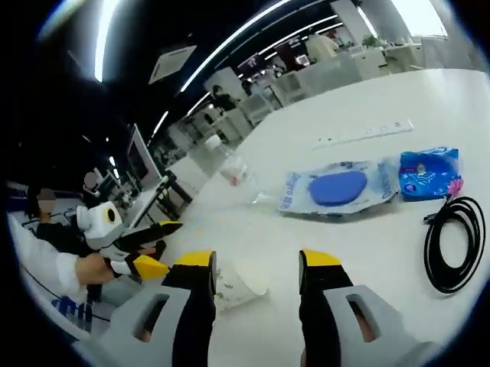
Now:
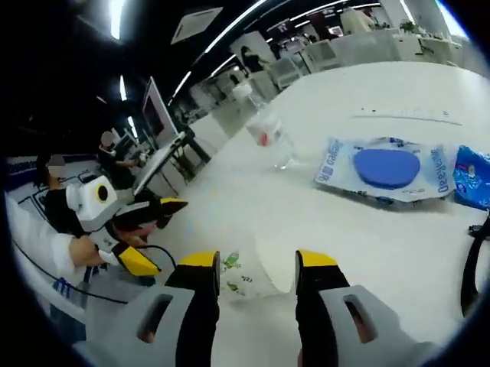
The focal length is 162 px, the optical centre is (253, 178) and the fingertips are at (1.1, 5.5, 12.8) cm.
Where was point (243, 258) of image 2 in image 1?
[225, 273]
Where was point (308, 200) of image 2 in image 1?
[275, 226]
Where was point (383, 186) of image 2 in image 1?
[334, 204]
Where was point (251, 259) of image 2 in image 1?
[230, 271]
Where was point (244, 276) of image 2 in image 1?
[226, 284]
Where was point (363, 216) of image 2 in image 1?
[319, 232]
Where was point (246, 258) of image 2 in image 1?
[227, 273]
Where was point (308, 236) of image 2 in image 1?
[276, 256]
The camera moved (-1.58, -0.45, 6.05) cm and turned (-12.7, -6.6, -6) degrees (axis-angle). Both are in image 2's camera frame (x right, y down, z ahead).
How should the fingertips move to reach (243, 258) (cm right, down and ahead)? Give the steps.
In image 1: (225, 273)
Lens distortion: too large to triangulate
Estimated depth ≈ 14.7 cm
Right of the camera ≈ -1.0 cm
Down from the camera ≈ 8.0 cm
Offset = (right, down, depth) − fingertips = (-1.0, 8.0, 14.7) − (1.1, 5.5, 12.8) = (-2.1, 2.5, 1.9) cm
Between the fingers? no
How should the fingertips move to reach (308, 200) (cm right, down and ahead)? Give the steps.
In image 1: (275, 226)
Lens distortion: too large to triangulate
Estimated depth ≈ 22.6 cm
Right of the camera ≈ 8.1 cm
Down from the camera ≈ 3.2 cm
Offset = (right, down, depth) − fingertips = (8.1, 3.2, 22.6) − (1.1, 5.5, 12.8) = (7.0, -2.3, 9.8) cm
Between the fingers? no
